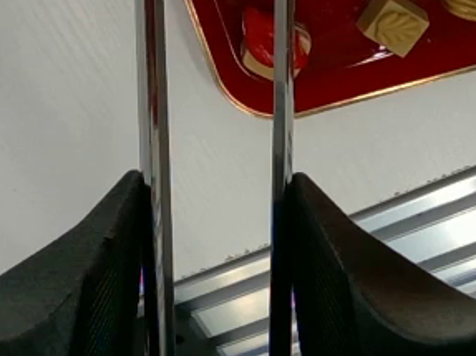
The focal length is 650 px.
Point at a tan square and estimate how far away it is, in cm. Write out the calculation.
Pixel: (397, 24)
Edges: (367, 5), (419, 38)
Size in pixels = sqrt((419 - 367)^2 + (38 - 5)^2) = 62 px
Physical size ≈ 2.5 cm
Distance from the camera = focal length * physical size / size in pixels = 650 * 2.5 / 62 = 26.2 cm
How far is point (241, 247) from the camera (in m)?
0.34
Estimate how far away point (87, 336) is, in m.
0.08
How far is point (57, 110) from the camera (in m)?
0.30
